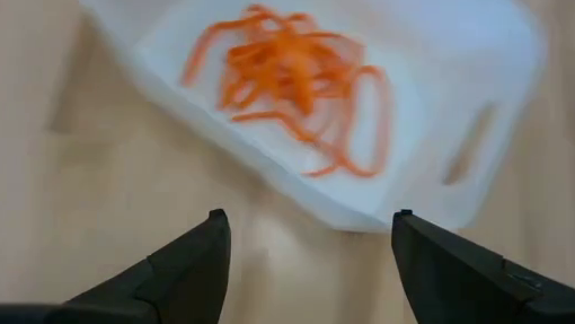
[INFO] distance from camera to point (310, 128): 231 mm.
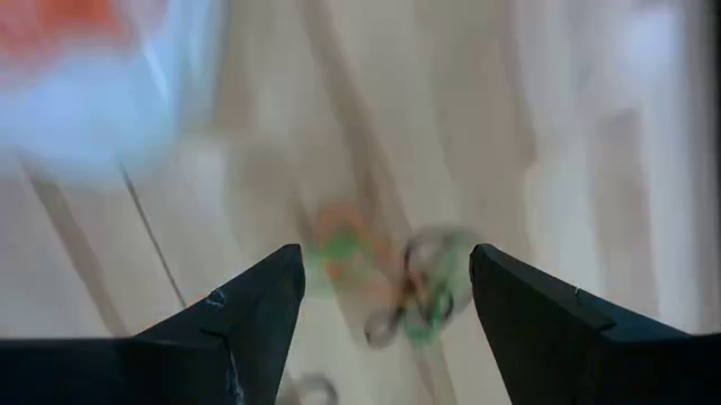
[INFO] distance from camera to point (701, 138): 243 mm.
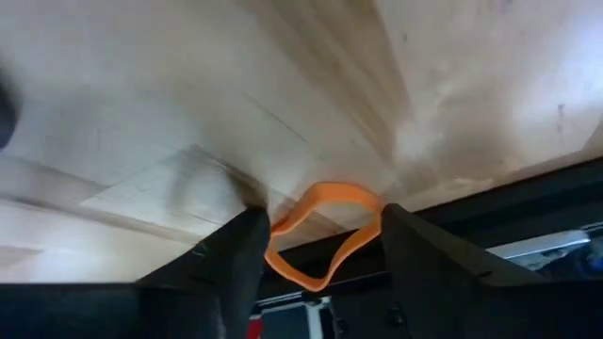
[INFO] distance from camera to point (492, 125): 76 mm.
